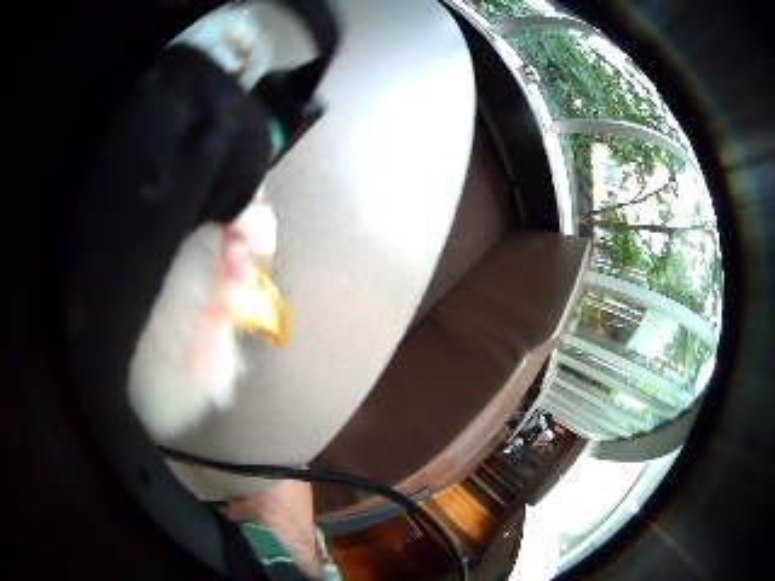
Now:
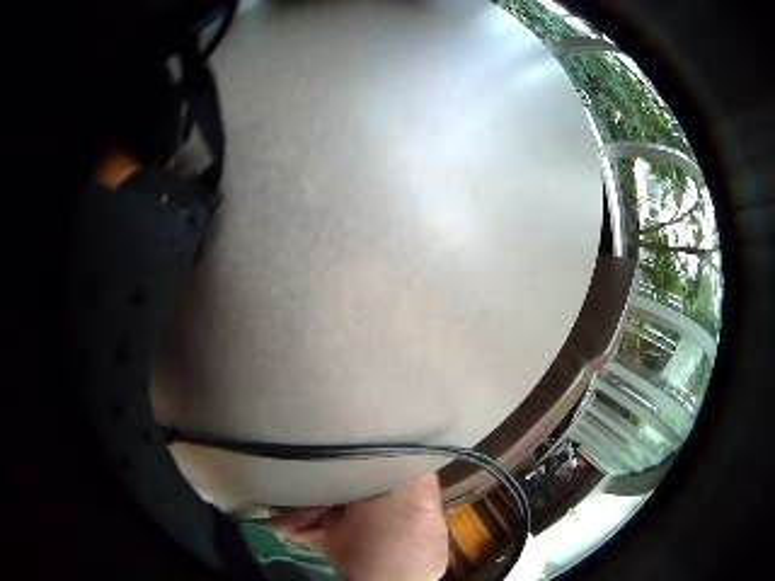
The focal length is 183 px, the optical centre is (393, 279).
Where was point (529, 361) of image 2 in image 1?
[258, 407]
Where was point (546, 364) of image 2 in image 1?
[328, 411]
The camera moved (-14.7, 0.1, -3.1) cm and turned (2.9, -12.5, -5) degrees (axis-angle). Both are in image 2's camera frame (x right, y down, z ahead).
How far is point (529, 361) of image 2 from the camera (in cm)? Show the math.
Same point in image 1: (258, 407)
Lens distortion: too large to triangulate
Depth ≈ 10.1 cm
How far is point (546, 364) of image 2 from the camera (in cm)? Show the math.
Same point in image 1: (328, 411)
Lens distortion: too large to triangulate
Depth ≈ 11.2 cm
